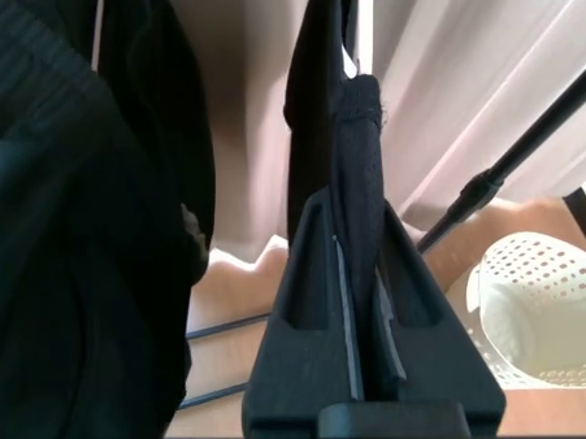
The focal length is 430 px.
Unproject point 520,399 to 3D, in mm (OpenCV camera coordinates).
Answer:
(647, 512, 1155)

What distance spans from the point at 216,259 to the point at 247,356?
0.30 m

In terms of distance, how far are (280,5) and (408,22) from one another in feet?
0.58

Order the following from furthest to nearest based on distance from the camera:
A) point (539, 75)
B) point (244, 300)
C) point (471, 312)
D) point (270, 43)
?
point (244, 300) > point (471, 312) > point (539, 75) > point (270, 43)

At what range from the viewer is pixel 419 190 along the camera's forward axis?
107.5 cm

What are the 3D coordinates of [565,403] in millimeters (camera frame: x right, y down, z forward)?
(787, 531, 1162)

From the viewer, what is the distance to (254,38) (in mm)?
516

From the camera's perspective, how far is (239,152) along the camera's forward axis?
0.72 m

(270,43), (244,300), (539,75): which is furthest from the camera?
(244,300)

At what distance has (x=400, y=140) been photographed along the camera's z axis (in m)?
0.84

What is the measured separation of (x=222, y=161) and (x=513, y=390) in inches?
41.16

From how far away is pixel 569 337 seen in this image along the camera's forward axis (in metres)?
1.08

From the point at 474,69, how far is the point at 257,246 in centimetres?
71.4

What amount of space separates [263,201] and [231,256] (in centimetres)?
35.3

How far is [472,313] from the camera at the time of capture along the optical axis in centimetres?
93.8

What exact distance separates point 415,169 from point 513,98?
25.6 centimetres

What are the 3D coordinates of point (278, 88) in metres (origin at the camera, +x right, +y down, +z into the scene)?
(-0.020, -0.191, 0.615)

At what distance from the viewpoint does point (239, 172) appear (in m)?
0.78

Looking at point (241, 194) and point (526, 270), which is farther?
point (526, 270)

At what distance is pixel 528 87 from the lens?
0.75 m

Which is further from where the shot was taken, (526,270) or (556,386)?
(526,270)

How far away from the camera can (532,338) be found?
117.7 cm

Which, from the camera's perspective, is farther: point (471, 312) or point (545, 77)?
point (471, 312)
